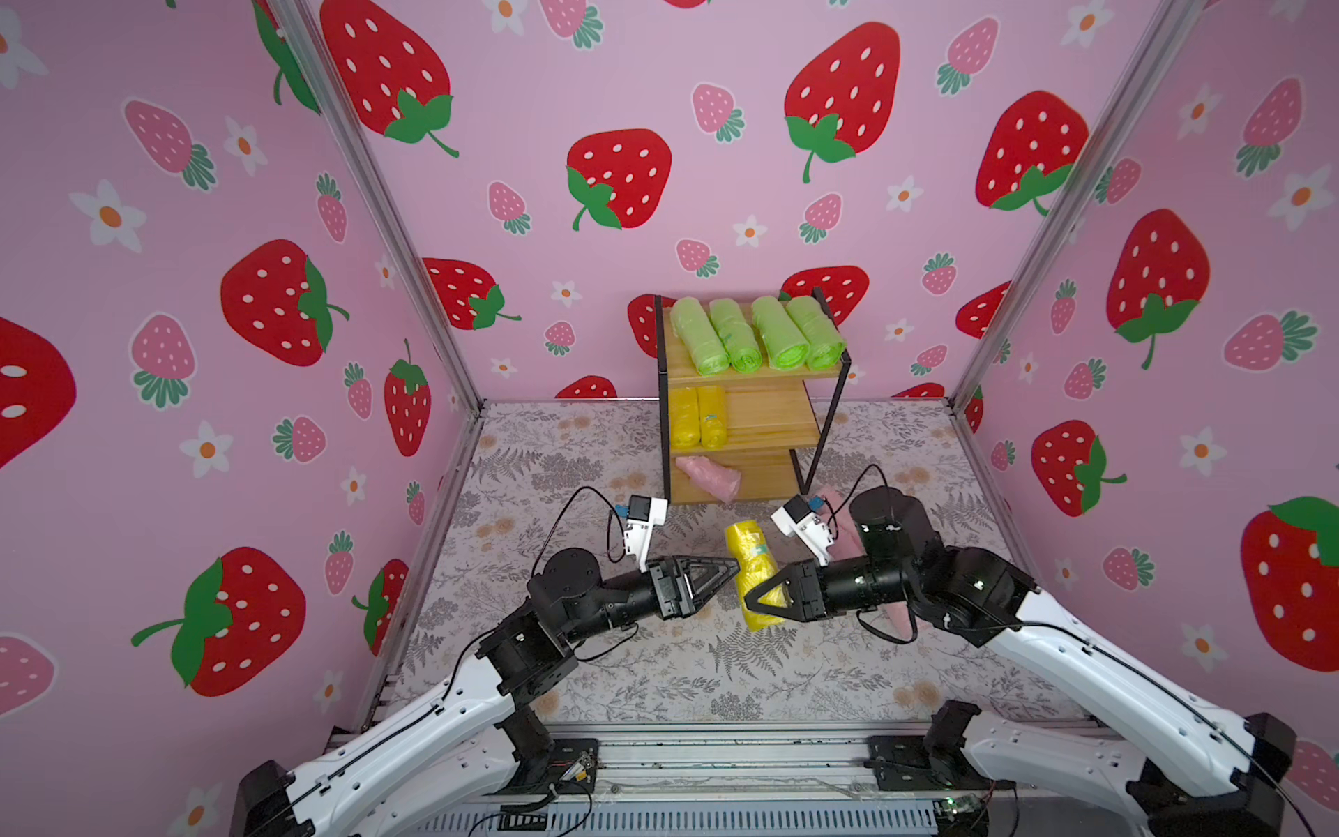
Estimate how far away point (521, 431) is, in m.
1.183
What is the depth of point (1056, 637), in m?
0.448
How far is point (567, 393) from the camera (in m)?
1.256
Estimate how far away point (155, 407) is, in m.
0.528
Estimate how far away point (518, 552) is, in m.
0.981
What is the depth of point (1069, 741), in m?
0.551
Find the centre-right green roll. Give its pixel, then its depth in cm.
(823, 344), 77.2 cm
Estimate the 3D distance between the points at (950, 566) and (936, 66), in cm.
74.1
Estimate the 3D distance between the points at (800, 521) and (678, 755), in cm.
43.1
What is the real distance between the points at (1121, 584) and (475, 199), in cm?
124.8
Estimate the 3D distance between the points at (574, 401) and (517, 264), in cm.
35.3
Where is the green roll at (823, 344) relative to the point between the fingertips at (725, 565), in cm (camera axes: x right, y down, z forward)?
15.8, -30.4, 13.9
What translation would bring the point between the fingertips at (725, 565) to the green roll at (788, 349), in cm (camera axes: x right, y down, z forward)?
10.7, -29.8, 14.9
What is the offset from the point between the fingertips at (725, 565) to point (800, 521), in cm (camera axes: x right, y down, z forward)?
8.9, -5.7, -1.7
